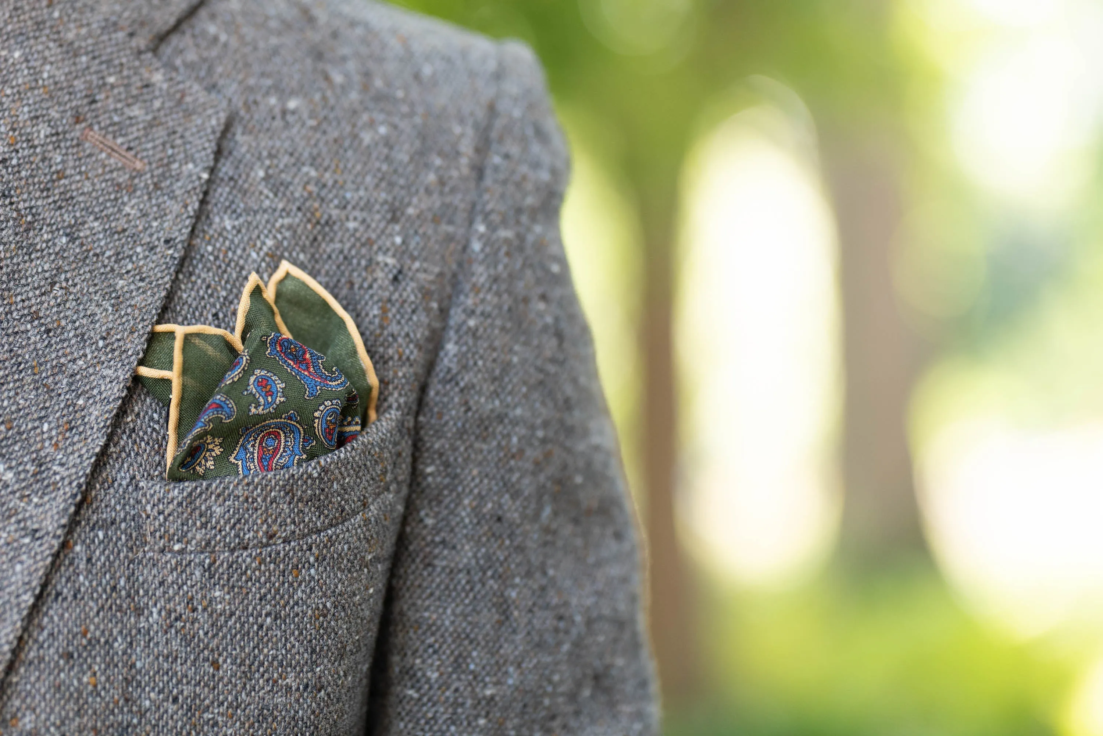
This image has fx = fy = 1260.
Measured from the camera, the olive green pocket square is 47.7 cm away.
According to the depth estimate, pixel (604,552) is 56.6 cm from the camera.
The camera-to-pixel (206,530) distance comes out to 46.5 cm.
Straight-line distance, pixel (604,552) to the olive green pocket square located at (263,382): 17.8 cm.
